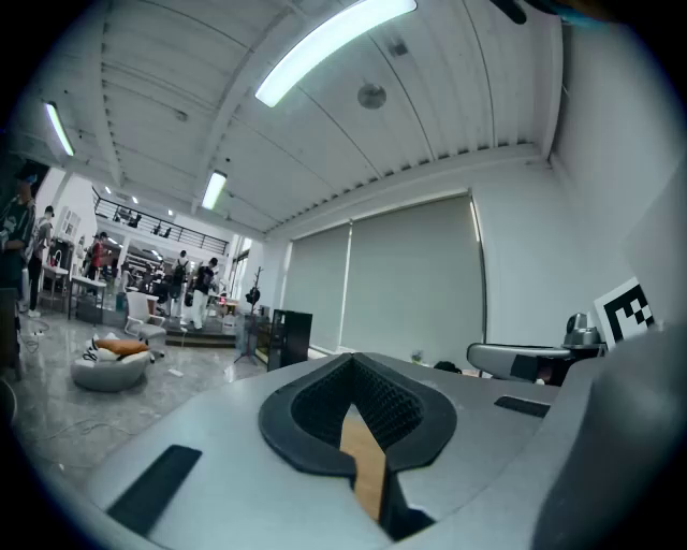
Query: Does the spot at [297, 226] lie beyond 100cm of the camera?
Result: Yes.
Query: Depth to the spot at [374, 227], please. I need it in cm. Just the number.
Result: 227.8
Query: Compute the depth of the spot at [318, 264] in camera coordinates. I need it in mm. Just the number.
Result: 2843
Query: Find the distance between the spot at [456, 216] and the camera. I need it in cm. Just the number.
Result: 160.4
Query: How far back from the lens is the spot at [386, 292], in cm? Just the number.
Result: 195.1
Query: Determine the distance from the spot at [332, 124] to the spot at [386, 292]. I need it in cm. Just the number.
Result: 195.3
